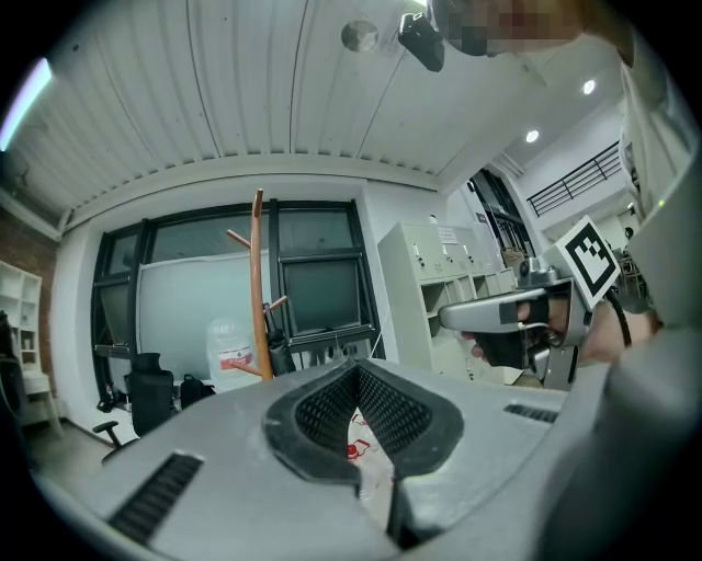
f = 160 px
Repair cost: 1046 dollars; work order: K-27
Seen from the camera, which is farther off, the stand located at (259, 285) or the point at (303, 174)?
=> the point at (303, 174)
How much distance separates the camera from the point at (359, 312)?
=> 1.86 m
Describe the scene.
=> This is a fisheye view of an indoor room with a ribbed white ceiling, dark-framed windows and pale cabinets. A wooden coat stand and a black office chair are near the windows, and a grey gripper with black textured pads fills the foreground. On the right, a person's hand is on another grey device carrying a black-and-white square marker.
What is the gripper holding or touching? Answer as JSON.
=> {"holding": null, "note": "No clearly held object; something white with red markings shows in the gap between the pads, but contact can't be confirmed"}
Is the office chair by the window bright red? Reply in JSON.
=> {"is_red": false, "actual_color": "black"}
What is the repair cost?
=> The repair cost is 1046 dollars.
